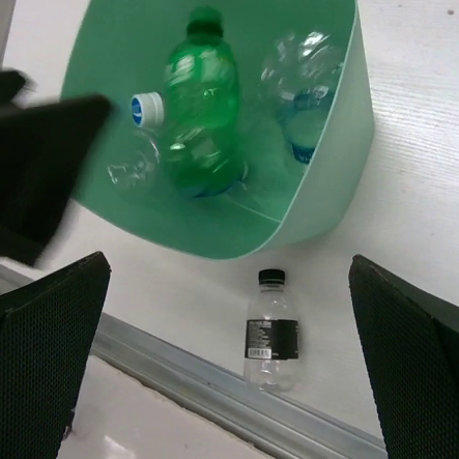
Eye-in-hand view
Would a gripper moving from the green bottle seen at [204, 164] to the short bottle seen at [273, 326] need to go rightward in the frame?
yes
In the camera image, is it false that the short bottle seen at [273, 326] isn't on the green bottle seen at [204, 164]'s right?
yes
